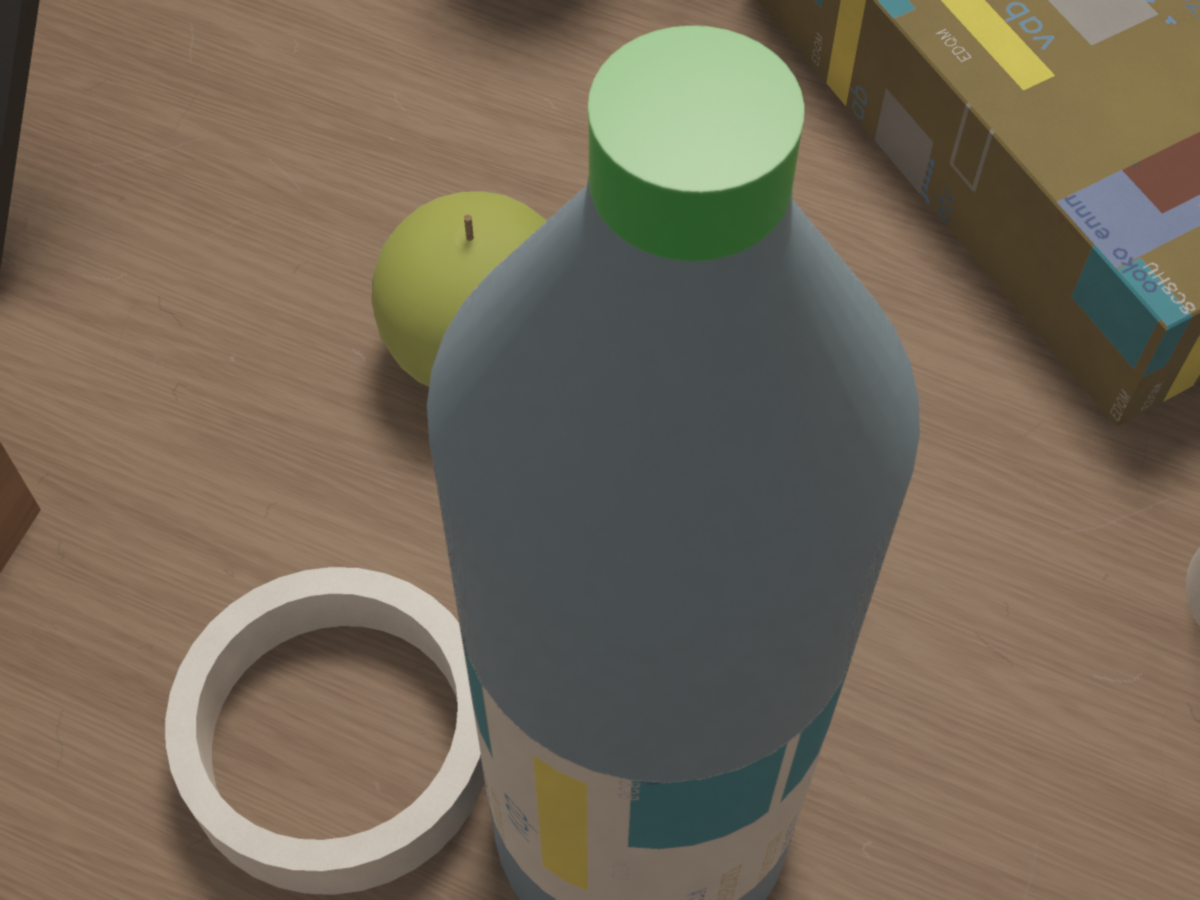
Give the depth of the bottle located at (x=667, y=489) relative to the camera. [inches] 10.6
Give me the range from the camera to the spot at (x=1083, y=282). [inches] 21.7
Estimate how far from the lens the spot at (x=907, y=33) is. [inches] 22.9
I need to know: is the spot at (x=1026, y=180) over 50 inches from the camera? No
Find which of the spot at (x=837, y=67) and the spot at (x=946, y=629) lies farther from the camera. spot at (x=837, y=67)
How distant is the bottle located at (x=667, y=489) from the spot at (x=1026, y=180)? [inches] 12.9
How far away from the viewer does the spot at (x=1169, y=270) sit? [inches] 21.0
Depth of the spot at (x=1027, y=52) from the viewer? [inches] 22.8
